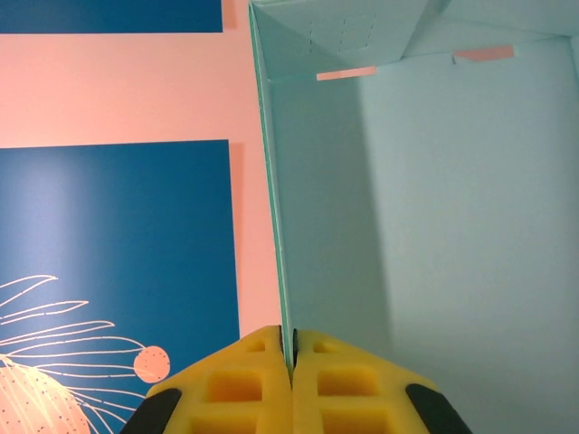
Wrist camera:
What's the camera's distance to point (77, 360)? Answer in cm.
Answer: 34.9
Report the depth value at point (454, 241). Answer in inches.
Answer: 4.4
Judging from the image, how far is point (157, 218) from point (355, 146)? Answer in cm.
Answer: 30.0
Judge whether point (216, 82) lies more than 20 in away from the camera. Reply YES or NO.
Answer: NO
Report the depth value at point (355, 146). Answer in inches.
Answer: 4.6
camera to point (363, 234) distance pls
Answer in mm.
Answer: 113
